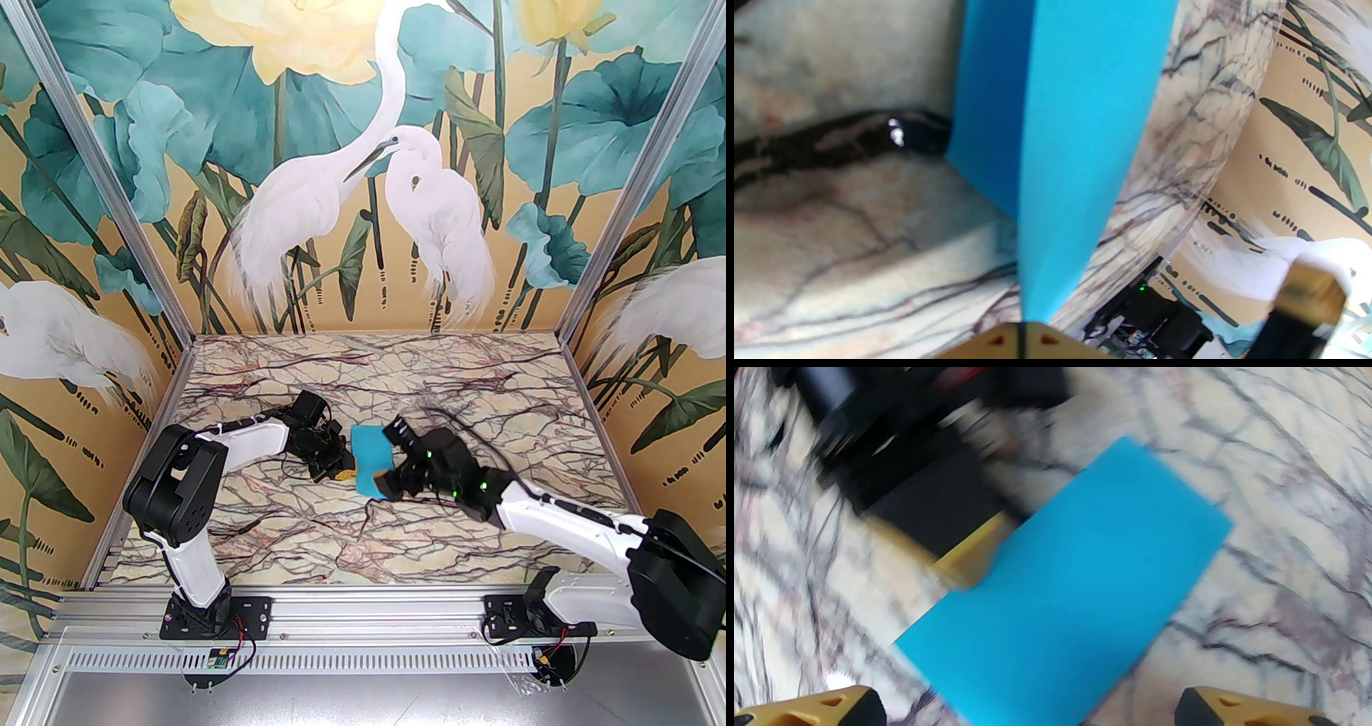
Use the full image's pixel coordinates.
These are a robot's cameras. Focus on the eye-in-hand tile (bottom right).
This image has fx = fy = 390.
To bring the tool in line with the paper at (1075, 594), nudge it right.
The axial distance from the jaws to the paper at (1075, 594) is 11.6 cm.
